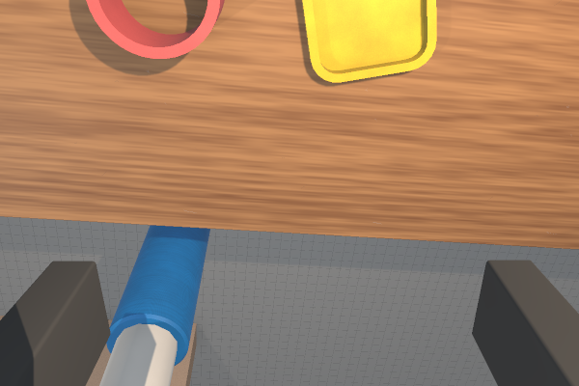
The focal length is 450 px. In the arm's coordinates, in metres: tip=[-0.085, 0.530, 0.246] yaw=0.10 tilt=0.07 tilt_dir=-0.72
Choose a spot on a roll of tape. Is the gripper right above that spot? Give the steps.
Roll of tape: pixel (114, 7)
Spot straight below the gripper: (271, 31)
Offset right in the picture ≈ -0.117 m
Offset up in the picture ≈ 0.024 m
Picture right, in the arm's axes = (cos(yaw), sin(yaw)) = (cos(0.10), sin(0.10)) = (0.995, 0.100)
Picture up, in the arm's axes = (-sin(yaw), cos(yaw)) = (-0.100, 0.995)
Move = offset right × picture right + offset up × picture up = -0.117 × (0.995, 0.100) + 0.024 × (-0.100, 0.995) = (-0.119, 0.012) m
Target = tip + move = (-0.085, 0.530) + (-0.119, 0.012) = (-0.204, 0.542) m
Length of the move = √((-0.119)² + 0.012²) = 0.120 m
Lined up (within 0.02 m)? 0.120 ≥ 0.02, so no
